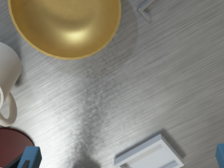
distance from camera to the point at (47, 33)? About 38.5 centimeters.
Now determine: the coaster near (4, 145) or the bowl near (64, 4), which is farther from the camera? The more distant is the coaster.
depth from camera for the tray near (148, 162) 50.9 centimeters.
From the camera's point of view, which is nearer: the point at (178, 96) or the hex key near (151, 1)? It looks like the hex key near (151, 1) is nearer.
